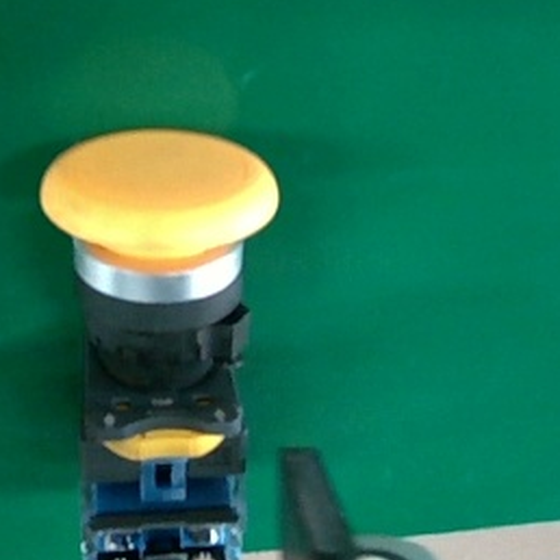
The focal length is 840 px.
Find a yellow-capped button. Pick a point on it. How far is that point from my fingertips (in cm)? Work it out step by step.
Where the fingertips would meet: at (108, 488), depth ≈ 16.4 cm
Yellow-capped button: at (157, 198), depth ≈ 13.8 cm
Ahead = object depth − fingertip depth = 13.8 − 16.4 = -2.6 cm
Right of the fingertips ≈ 1.0 cm
Down from the fingertips ≈ -5.8 cm
Straight-line distance = √(ahead² + right² + down²) = √((-2.6)² + 1.0² + (-5.8)²) = 6.4 cm
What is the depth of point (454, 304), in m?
0.172
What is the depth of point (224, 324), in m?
0.149
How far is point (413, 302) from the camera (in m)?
0.171
